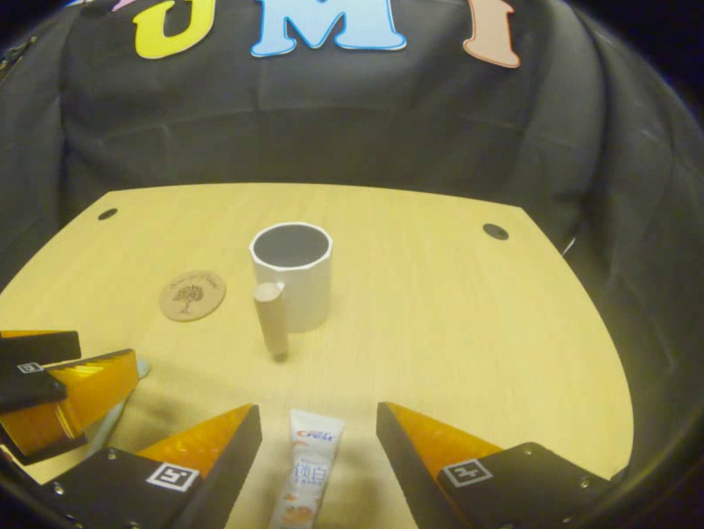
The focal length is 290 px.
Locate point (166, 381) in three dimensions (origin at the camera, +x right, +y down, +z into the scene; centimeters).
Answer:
(-18.2, 13.2, 21.4)

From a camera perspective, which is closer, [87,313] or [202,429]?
[202,429]

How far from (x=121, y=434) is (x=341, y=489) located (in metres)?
0.216

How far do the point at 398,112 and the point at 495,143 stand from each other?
0.252 metres

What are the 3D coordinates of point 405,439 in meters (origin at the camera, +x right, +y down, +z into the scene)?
(0.027, 0.087, 0.102)

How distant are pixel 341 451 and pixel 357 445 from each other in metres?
0.015

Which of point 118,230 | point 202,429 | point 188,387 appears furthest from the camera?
point 118,230

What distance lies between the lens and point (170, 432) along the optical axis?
0.565 ft

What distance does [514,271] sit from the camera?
401mm

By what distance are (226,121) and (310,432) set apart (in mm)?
731

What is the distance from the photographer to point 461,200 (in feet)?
1.972

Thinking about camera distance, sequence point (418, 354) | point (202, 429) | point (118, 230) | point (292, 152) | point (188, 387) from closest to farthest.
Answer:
point (202, 429) → point (188, 387) → point (418, 354) → point (118, 230) → point (292, 152)

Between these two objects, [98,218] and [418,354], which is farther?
[98,218]

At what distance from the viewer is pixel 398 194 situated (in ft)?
1.921

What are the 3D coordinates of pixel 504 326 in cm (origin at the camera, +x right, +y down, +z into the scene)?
(19.3, 8.4, 31.0)

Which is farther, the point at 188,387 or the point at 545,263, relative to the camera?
the point at 545,263

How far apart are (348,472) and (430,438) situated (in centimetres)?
13.5

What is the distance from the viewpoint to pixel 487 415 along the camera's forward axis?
216 mm

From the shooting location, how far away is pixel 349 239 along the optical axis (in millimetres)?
432

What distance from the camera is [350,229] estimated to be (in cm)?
45.6

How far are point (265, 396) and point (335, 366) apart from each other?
0.075 metres

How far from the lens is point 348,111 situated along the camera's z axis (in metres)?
0.554

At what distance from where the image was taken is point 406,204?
54.9 centimetres
